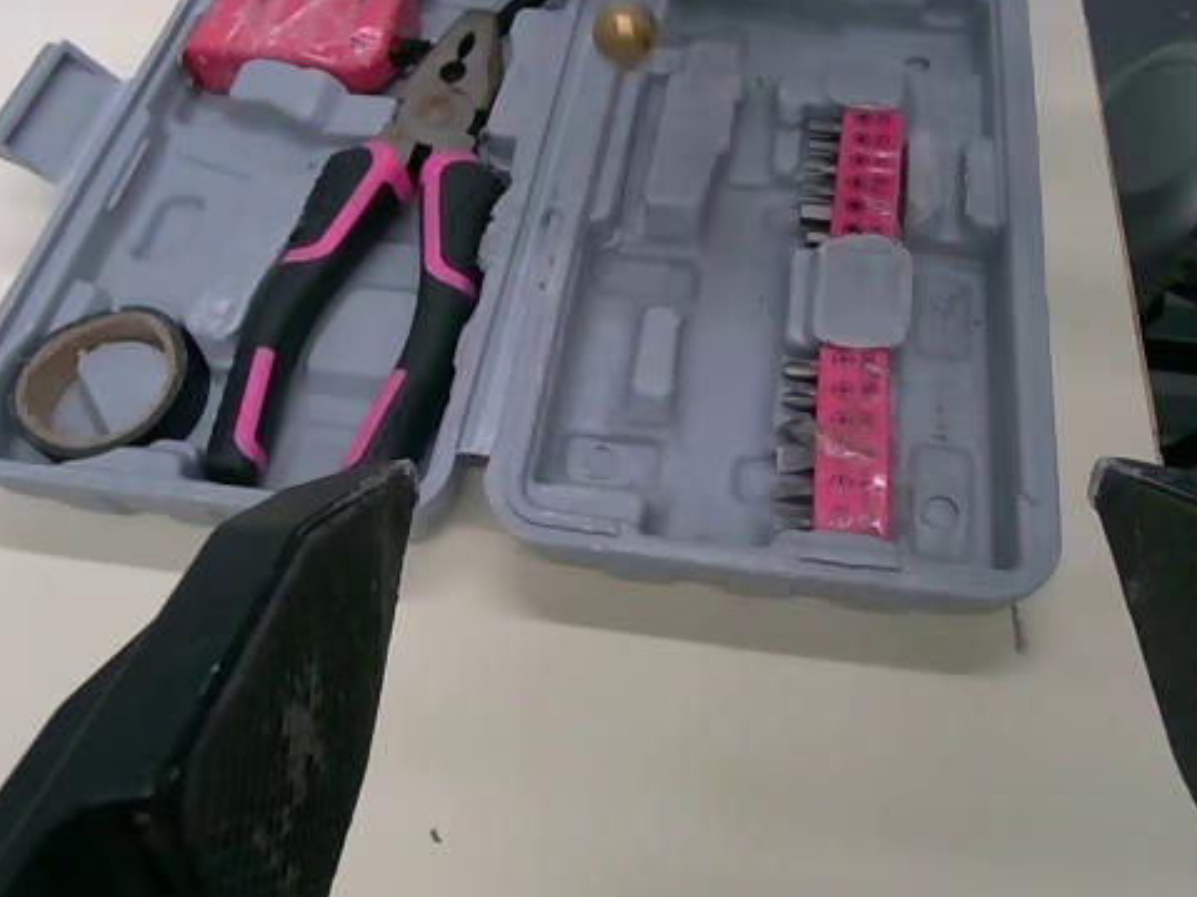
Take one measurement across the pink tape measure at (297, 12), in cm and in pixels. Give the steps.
Real size ≈ 6.1 cm
Edges: (206, 12), (418, 12)
Size in pixels = 418 − 206 = 212 px
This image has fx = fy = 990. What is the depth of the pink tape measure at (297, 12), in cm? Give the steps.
Depth = focal length × real size ÷ size in pixels = 990 × 6.1 ÷ 212 = 28.5 cm
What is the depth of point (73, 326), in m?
0.234
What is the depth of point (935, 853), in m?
0.188
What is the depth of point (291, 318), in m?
0.233
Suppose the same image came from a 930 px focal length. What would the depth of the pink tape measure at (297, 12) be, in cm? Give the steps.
Depth = focal length × real size ÷ size in pixels = 930 × 6.1 ÷ 212 = 26.8 cm
